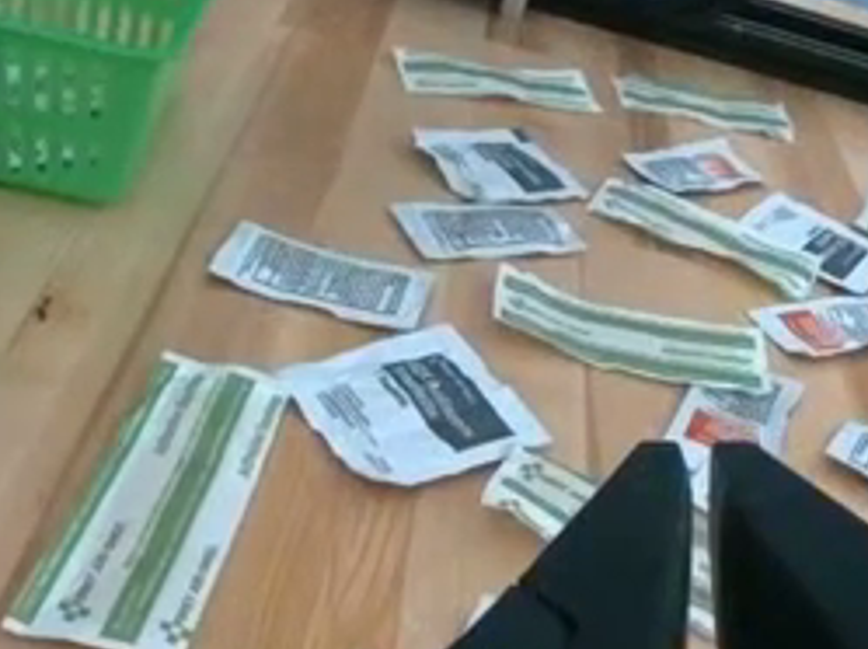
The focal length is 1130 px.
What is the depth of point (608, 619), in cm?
7.0
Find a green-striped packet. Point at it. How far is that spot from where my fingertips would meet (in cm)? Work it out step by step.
Where the fingertips would meet: at (704, 502), depth: about 11.0 cm
Green-striped packet: at (116, 591), depth: about 23.0 cm
Forward = object depth - fingertip depth = 23.0 - 11.0 = 12.0 cm
Right of the fingertips: about -10.9 cm
Down from the fingertips: about 4.0 cm
Distance = sqrt(forward^2 + right^2 + down^2) = sqrt(12.0^2 + (-10.9)^2 + 4.0^2) = 16.7 cm
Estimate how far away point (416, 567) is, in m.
0.259
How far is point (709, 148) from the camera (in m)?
0.504
